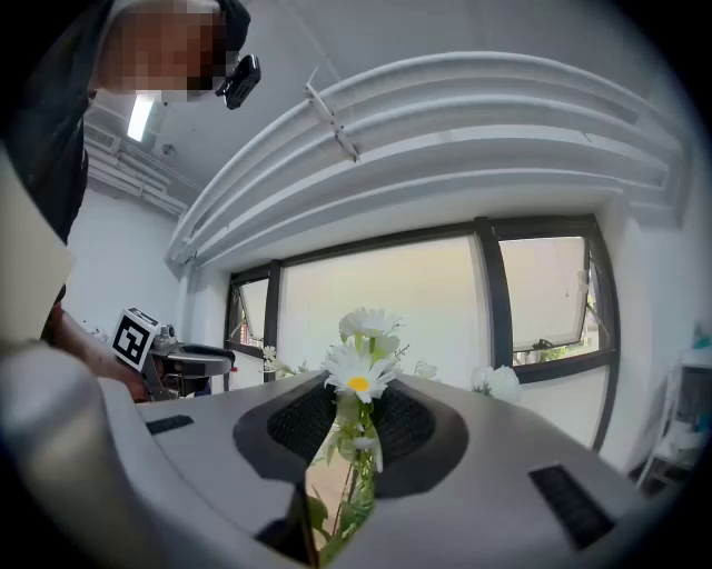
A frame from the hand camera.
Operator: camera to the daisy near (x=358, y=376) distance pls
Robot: 91mm, roughly.
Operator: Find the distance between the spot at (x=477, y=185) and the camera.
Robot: Estimated at 606mm.
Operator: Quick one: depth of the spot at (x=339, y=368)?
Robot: Close to 95mm.
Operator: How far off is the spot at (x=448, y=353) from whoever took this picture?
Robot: The depth is 833mm.
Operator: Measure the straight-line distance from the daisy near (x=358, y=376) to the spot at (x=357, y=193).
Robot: That's roughly 984mm.
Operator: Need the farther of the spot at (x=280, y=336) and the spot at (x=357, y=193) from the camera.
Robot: It would be the spot at (x=280, y=336).
